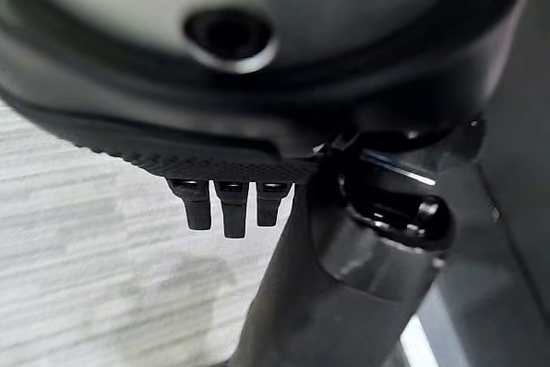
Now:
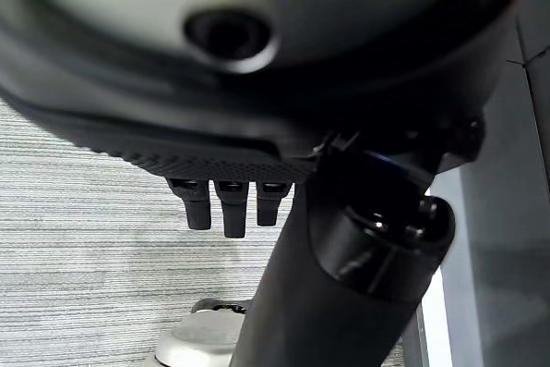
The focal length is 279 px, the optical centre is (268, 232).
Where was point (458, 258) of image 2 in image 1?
hidden
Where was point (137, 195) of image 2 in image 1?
[91, 290]
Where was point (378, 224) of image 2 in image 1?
on the gripper
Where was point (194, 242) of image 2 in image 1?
[160, 320]
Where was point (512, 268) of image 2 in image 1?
[456, 263]
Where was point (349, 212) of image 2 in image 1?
on the gripper
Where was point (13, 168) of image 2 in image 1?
out of view
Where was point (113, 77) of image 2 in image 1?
on the gripper
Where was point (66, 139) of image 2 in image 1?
on the gripper
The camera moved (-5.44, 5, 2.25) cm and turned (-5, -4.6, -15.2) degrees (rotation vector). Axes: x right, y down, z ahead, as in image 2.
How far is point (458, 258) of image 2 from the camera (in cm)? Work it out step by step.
Match in image 1: hidden, so can't triangulate
Depth by eye ≈ 49.4 cm
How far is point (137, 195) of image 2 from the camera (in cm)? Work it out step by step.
Match in image 1: (91, 290)
Lens distortion: small
Corrected for the turn = (91, 290) rotated by (5, 4.6, 15.2) degrees = (117, 220)
Parallax in y = 220 − 195 = 25 px
Pixels from centre = 220 − 232 = -12 px
Depth = (focal length × move down − pixels from centre × move ahead) / parallax = (279 × 5 − (-12) × 2.25) / 25 = (1395 − (-27)) / 25 = 1422 / 25 = 56.9 cm
